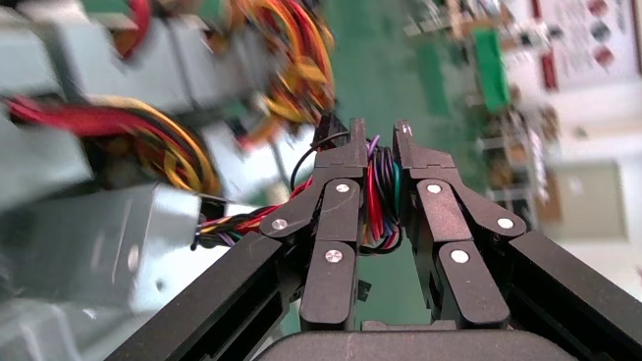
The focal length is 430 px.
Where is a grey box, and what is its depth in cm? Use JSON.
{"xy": [104, 258], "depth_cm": 25.0}
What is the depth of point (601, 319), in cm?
7.4
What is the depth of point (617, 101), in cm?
583.1
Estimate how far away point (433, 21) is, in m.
4.112
